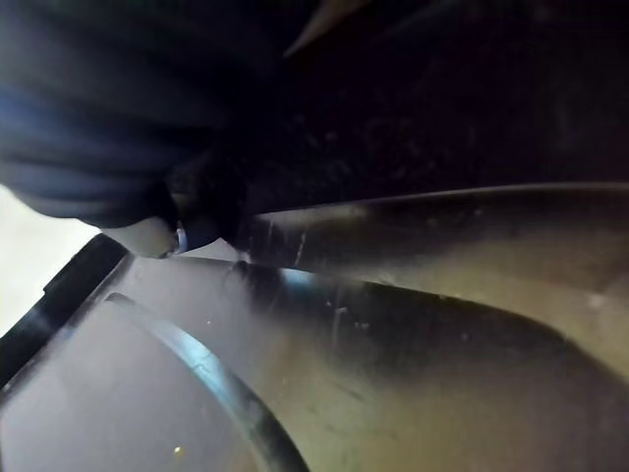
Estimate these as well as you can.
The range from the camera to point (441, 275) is 0.071 m.
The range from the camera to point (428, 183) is 0.079 m.
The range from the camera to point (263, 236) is 0.121 m.
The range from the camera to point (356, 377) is 0.073 m.
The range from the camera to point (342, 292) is 0.087 m.
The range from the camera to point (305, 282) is 0.098 m.
